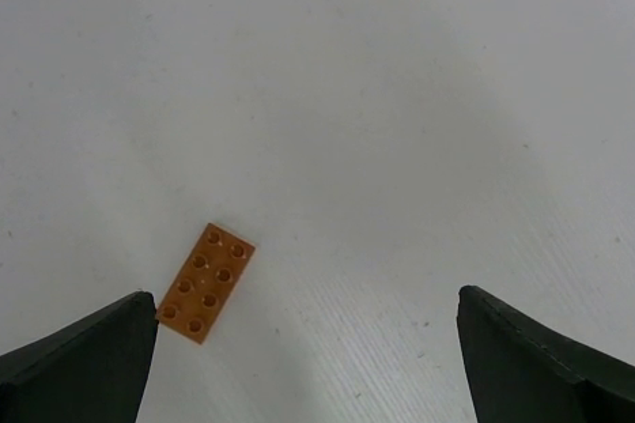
Question: For a 5 cm opening, is the orange-brown plastic plate narrow enough? Reply YES or NO.
Answer: YES

Question: Whats the length of the orange-brown plastic plate
Use cm.
Answer: approx. 6 cm

Question: how far away is the orange-brown plastic plate from the camera in this shot
Use cm.
Answer: approx. 30 cm

